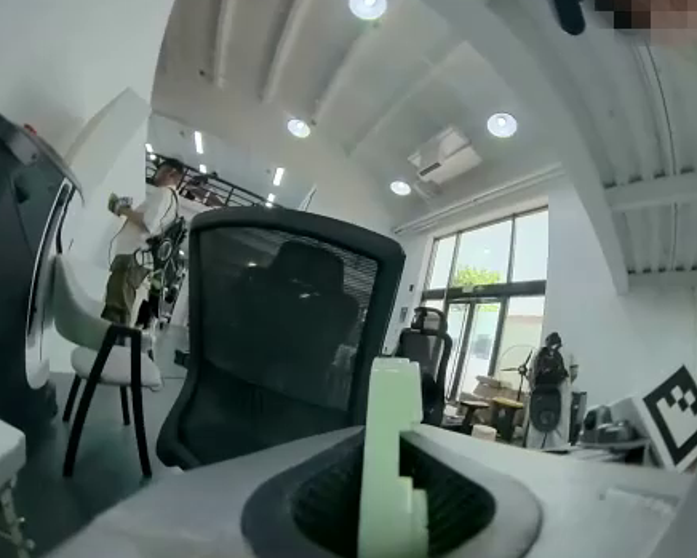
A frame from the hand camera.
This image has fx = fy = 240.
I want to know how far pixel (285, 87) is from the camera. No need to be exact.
486 cm
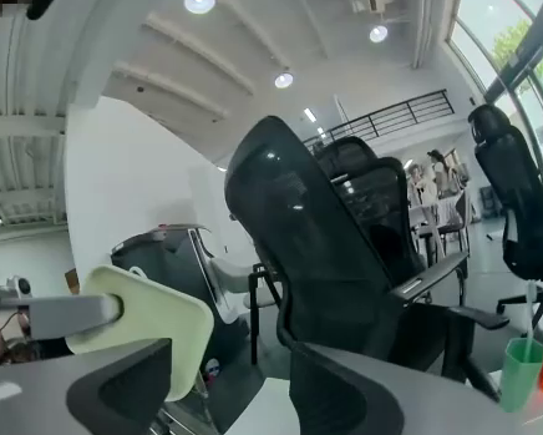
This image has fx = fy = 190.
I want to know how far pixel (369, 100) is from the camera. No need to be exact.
470 cm
